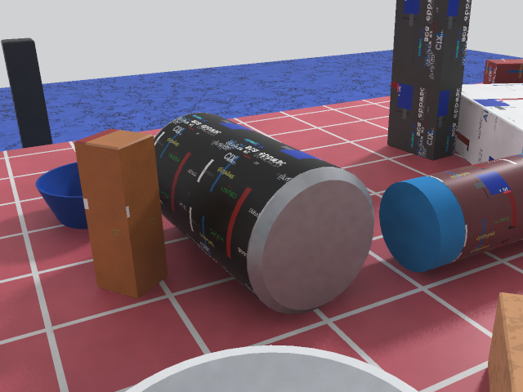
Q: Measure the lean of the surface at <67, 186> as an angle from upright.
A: approximately 21°
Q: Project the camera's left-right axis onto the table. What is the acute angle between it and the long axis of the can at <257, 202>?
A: approximately 58°
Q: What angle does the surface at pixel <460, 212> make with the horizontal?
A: approximately 57°
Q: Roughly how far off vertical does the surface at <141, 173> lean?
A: approximately 0°
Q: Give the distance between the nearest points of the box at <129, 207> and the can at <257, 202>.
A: approximately 0.9 cm
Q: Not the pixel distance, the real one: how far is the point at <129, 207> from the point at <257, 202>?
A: approximately 6.0 cm
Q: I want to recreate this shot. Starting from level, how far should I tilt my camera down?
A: approximately 22°
